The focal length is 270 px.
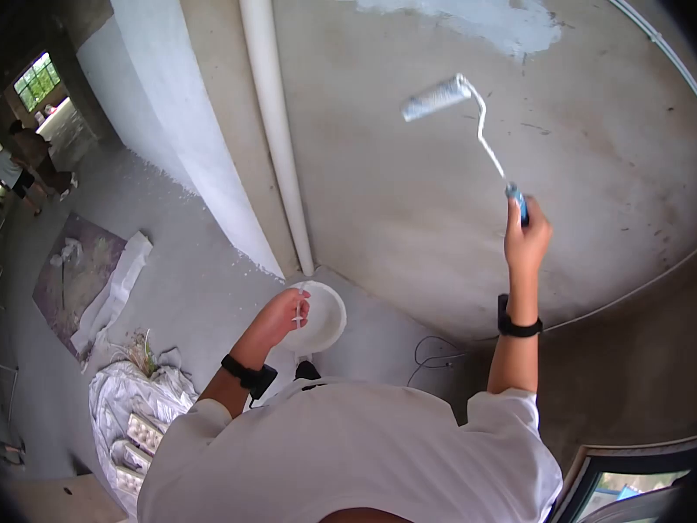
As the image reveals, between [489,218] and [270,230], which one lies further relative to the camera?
[270,230]

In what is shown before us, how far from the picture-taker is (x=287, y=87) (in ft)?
1.94

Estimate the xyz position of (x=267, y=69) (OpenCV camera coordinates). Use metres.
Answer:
(-0.200, -0.484, 0.525)

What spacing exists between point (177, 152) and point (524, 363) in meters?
1.33

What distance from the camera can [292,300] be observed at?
1.529 ft

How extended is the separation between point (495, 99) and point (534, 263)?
32.2 centimetres

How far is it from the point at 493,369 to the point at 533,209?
11.03 inches

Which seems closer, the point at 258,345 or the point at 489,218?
the point at 258,345

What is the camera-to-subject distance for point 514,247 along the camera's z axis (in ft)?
1.15

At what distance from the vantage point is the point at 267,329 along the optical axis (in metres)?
0.42

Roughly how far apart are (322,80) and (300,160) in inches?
14.96

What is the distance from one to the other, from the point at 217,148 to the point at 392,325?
1.32m

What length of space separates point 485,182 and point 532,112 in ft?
0.70

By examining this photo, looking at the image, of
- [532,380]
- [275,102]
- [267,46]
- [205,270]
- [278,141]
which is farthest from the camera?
[205,270]

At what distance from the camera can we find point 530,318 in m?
0.36

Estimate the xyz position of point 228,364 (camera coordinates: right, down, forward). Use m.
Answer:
(-0.199, 0.173, 0.392)

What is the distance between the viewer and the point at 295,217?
114.0cm

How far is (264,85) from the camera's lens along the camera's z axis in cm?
57.0

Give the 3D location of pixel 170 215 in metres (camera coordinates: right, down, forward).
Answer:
(-1.388, -0.355, 1.739)

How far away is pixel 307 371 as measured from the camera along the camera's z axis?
50.37 inches

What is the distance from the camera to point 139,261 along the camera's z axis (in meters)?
1.46

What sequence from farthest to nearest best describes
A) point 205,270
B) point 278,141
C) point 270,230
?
point 205,270, point 270,230, point 278,141
